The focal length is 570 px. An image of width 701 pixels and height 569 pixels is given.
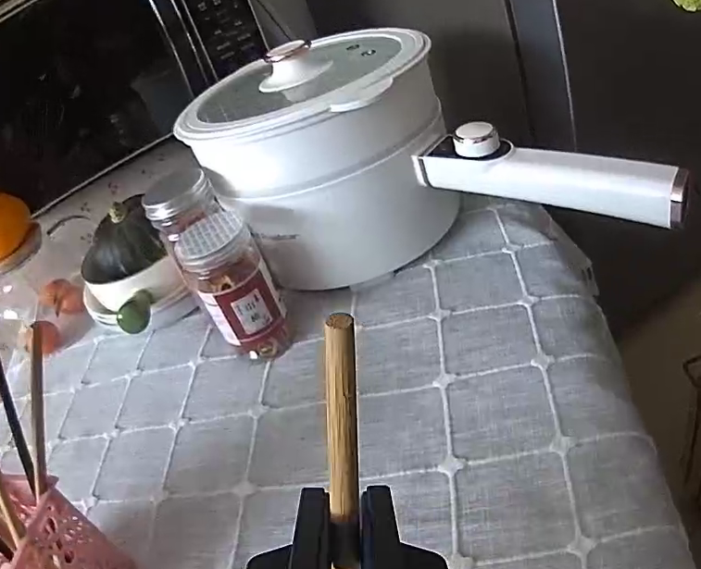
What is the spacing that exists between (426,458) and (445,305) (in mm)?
143

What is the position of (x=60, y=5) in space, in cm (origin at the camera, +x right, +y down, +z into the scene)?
(-32.4, -32.9, 53.5)

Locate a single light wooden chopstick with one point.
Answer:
(341,412)

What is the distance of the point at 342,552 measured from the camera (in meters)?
0.10

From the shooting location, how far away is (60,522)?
29.3 cm

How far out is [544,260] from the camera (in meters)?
0.46

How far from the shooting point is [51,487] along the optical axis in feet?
0.96

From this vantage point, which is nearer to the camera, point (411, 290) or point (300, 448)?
point (300, 448)

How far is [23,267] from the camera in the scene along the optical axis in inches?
21.58

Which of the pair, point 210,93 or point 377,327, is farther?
point 210,93

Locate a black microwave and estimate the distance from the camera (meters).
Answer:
(68,79), 0.582 meters

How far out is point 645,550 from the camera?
250 millimetres

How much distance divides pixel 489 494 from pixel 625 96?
1.491 feet

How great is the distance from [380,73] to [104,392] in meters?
0.38

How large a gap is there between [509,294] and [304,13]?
2.423 ft

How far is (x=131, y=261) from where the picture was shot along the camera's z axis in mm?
527

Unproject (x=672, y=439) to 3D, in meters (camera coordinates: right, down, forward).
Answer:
(0.393, 0.176, 0.595)

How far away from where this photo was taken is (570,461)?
0.31 meters

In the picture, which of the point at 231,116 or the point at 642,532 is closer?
the point at 642,532
